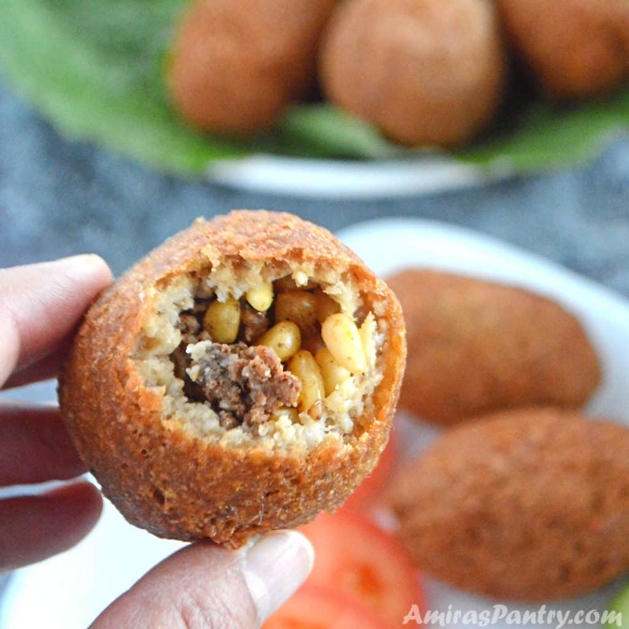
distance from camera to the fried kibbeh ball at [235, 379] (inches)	6.0
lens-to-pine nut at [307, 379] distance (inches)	6.1
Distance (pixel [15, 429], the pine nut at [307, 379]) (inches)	3.2
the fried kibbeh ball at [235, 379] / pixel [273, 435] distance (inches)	0.4
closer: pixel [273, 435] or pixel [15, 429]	pixel [273, 435]
